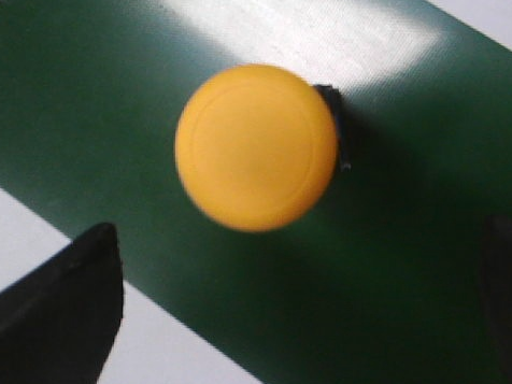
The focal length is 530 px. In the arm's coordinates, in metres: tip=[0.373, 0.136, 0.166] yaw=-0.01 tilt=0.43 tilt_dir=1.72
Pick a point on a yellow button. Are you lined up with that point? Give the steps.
Yellow button: pixel (256, 139)
Spot straight below the gripper: (325, 217)
Gap right in the picture ≈ -0.009 m
Gap up in the picture ≈ 0.027 m
Picture right, in the arm's axes = (cos(yaw), sin(yaw)) = (cos(-0.01), sin(-0.01)) = (1.000, -0.010)
Picture up, in the arm's axes = (-sin(yaw), cos(yaw)) = (0.010, 1.000)
Move = gap right × picture right + gap up × picture up = -0.009 × (1.000, -0.010) + 0.027 × (0.010, 1.000) = (-0.009, 0.027) m
New position = tip + move = (0.373, 0.136) + (-0.009, 0.027) = (0.364, 0.163) m
Distance to move = √((-0.009)² + 0.027²) = 0.028 m
Lined up (within 0.02 m)? 0.028 ≥ 0.02, so no
